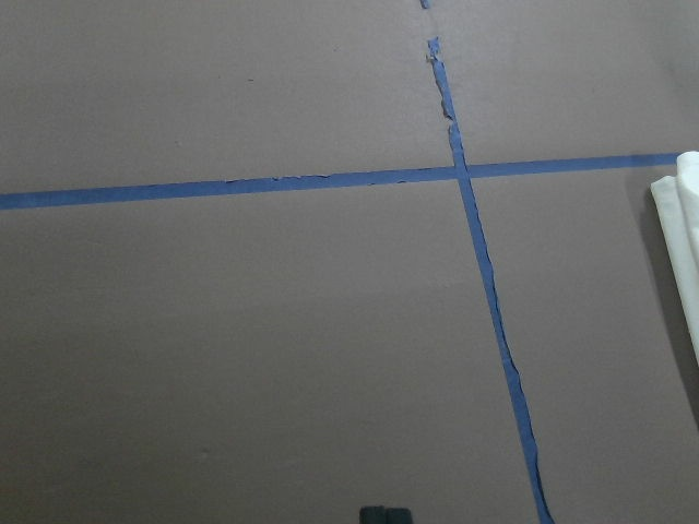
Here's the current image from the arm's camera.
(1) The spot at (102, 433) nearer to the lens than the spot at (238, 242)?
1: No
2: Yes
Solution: 2: Yes
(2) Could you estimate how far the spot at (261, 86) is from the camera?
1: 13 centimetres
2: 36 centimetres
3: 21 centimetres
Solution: 2: 36 centimetres
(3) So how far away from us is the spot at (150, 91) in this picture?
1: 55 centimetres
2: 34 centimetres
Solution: 2: 34 centimetres
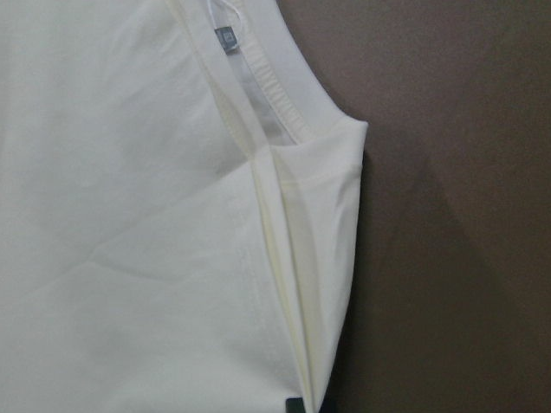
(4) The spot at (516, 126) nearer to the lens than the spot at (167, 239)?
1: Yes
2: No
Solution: 1: Yes
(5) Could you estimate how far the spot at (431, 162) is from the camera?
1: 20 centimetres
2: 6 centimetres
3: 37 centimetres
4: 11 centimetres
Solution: 1: 20 centimetres
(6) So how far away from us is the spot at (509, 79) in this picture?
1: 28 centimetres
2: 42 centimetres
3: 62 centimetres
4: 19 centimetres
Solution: 4: 19 centimetres
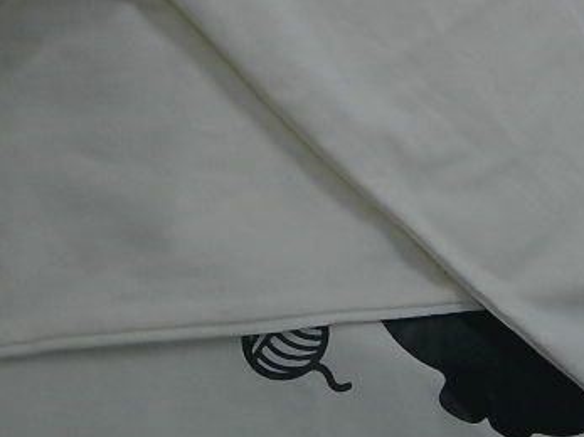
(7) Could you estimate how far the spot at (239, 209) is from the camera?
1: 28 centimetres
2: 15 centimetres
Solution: 1: 28 centimetres
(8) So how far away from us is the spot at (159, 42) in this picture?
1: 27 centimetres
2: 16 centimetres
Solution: 1: 27 centimetres
